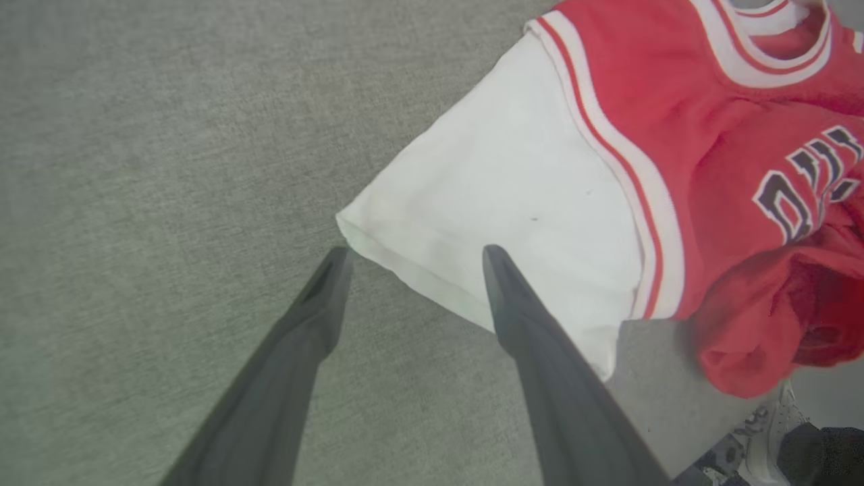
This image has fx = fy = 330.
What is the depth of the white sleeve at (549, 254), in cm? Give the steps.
True size ~ 12.8 cm
Edge pixels: (430, 127), (618, 328)
Size in the image = sqrt((618 - 430)**2 + (328 - 127)**2) = 275 px
Distance = focal length * true size / size in the image = 330 * 12.8 / 275 = 15.4 cm
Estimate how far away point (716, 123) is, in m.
0.166
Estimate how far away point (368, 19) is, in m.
0.139
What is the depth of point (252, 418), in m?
0.056
